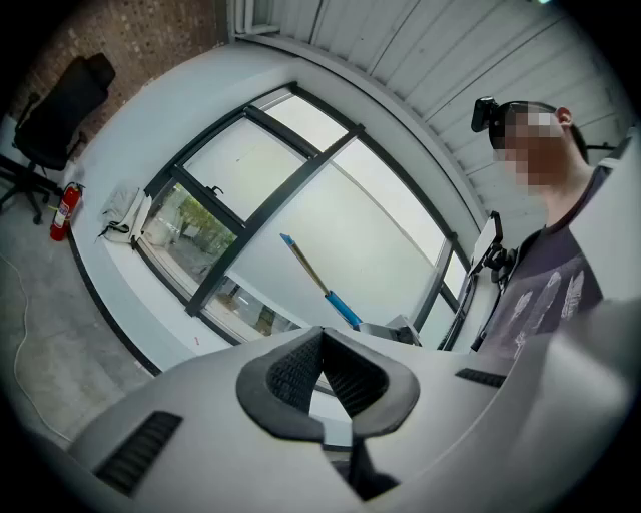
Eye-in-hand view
quick check: the surface at (402, 187) or the surface at (213, 153) closer to cam?
The surface at (213, 153)
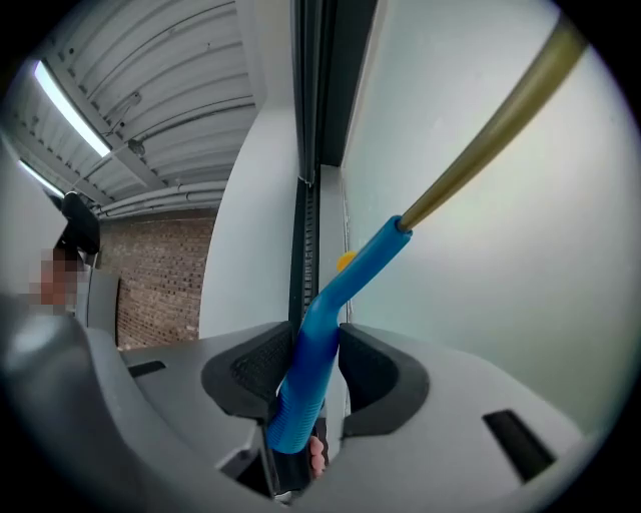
quick check: the surface at (200, 164) or the surface at (375, 349) closer to cam?
The surface at (375, 349)
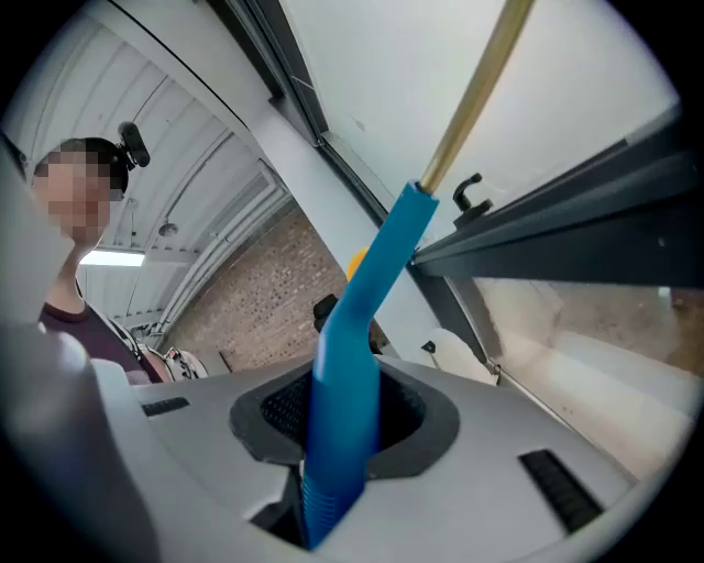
quick check: the surface at (355, 393) or the surface at (201, 282) closer to cam?
The surface at (355, 393)
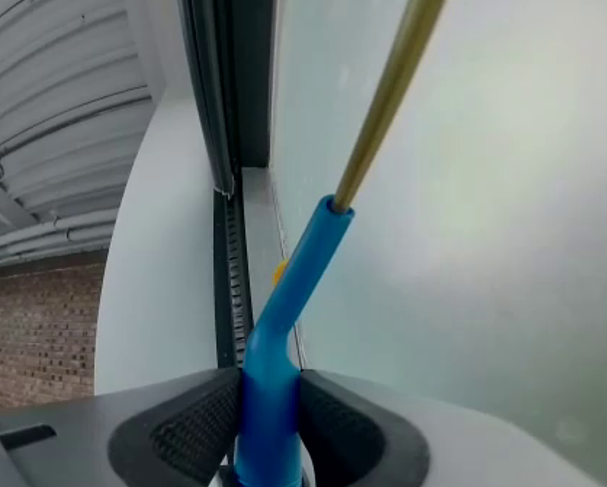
quick check: the surface at (118, 194) or the surface at (151, 247) closer to cam?
The surface at (151, 247)
